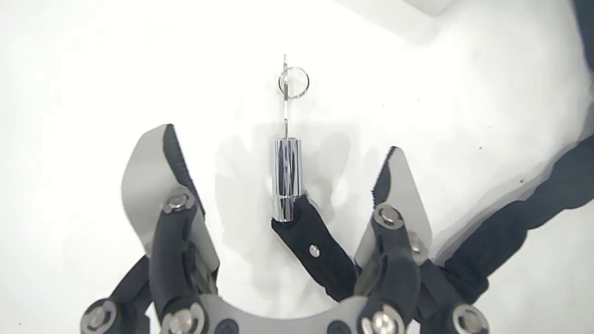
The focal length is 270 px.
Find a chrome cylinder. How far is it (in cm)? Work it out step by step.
Position in the image: (286, 148)
Edge pixels: (286, 222), (289, 138)
Span in the image = √((289 − 286)² + (222 − 138)²) = 84 px
Actual span ≈ 4.9 cm
Depth = focal length × actual span / span in the image = 270 × 4.9 / 84 = 15.8 cm
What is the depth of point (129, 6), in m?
0.18
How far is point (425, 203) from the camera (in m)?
0.17
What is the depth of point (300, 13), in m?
0.18
